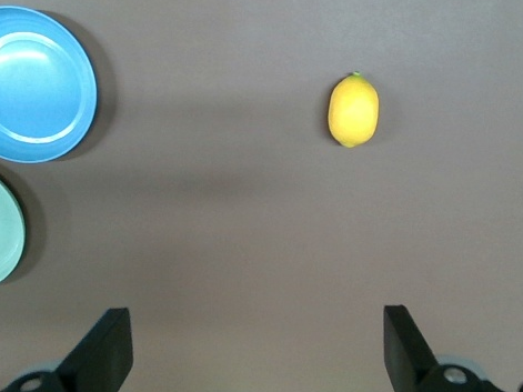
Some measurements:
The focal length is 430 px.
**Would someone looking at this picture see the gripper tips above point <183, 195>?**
No

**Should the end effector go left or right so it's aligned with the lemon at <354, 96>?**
Right

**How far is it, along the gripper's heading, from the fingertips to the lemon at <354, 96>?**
0.360 m

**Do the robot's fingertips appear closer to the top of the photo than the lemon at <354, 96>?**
No

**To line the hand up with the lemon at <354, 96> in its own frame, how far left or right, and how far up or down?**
0.095 m right, 0.090 m up

